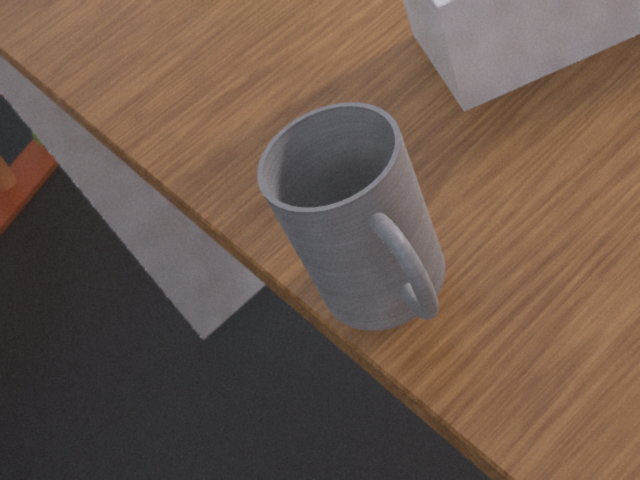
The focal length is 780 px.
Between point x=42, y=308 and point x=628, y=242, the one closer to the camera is point x=628, y=242.
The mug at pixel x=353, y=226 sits 15.2 inches from the camera.
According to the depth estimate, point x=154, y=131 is 25.8 inches from the camera.
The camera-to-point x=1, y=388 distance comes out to 72.0 inches.
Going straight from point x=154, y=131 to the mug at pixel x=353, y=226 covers 12.8 inches.
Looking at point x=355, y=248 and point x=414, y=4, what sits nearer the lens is point x=355, y=248.
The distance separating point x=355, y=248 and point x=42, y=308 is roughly 67.9 inches.
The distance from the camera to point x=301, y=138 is 17.0 inches.
